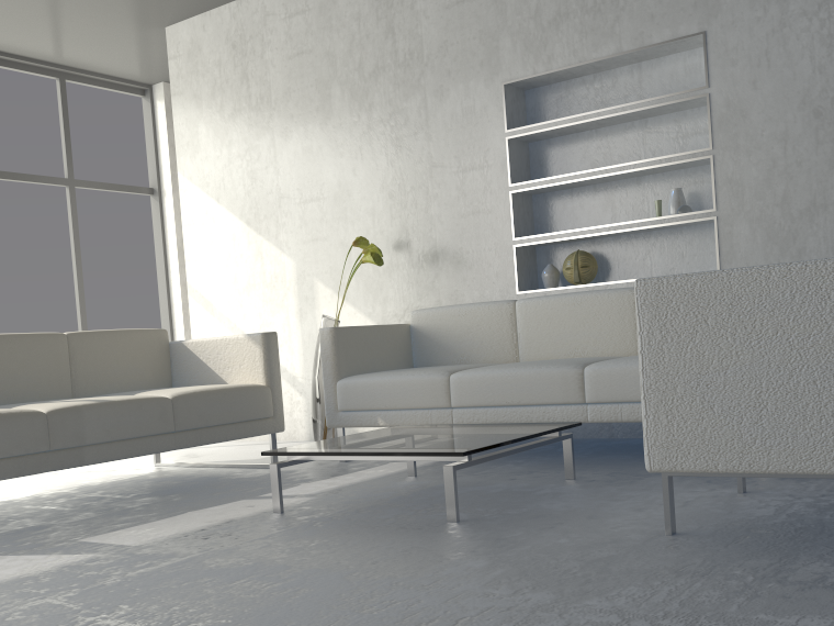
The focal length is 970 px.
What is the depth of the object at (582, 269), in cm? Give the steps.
Opposite edges: (562, 267), (598, 267)
Actual size ~ 16.6 cm
Apparent size = 598 - 562 = 36 px
Distance = focal length * actual size / apparent size = 970 * 16.6 / 36 = 447.3 cm
